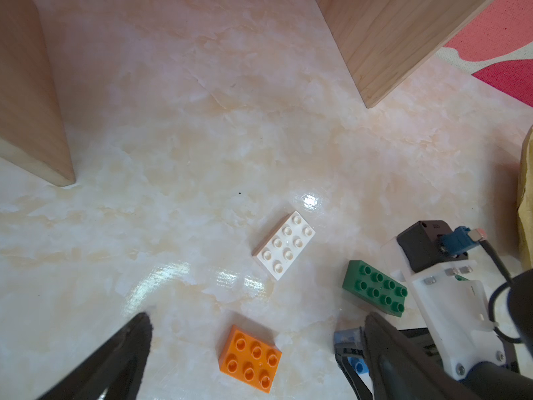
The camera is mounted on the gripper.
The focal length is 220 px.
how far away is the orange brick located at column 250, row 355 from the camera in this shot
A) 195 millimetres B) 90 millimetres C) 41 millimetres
A) 195 millimetres
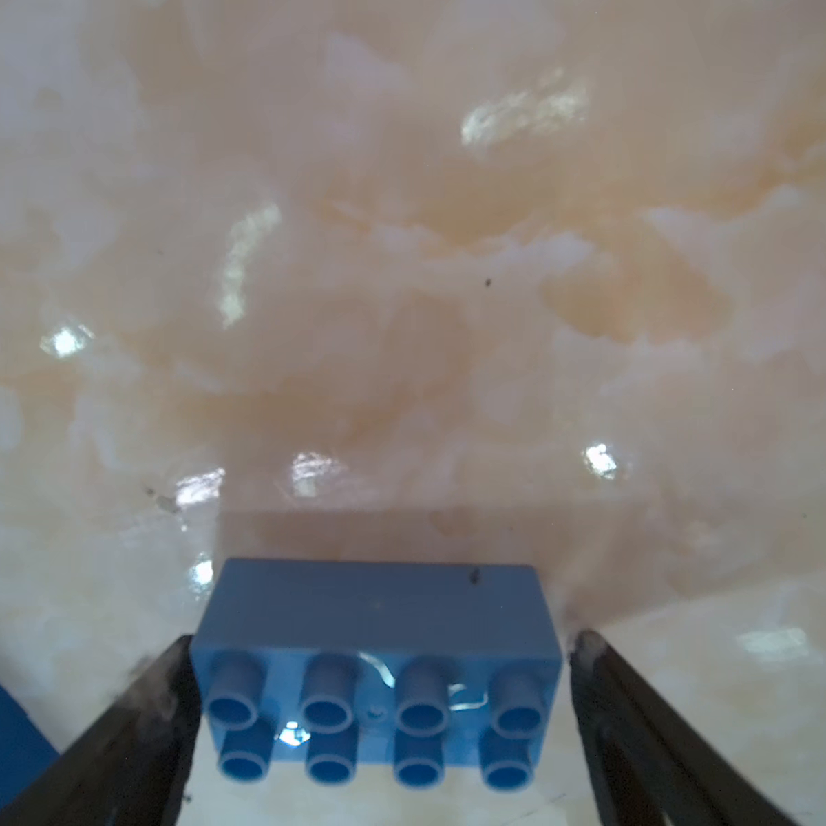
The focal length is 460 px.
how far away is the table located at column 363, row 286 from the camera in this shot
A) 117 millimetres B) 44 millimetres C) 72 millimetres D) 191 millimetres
C) 72 millimetres
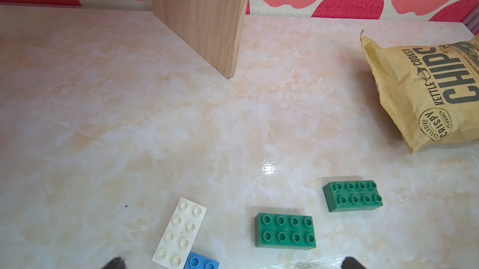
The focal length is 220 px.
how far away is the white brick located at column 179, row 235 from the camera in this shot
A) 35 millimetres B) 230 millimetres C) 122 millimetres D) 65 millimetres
B) 230 millimetres
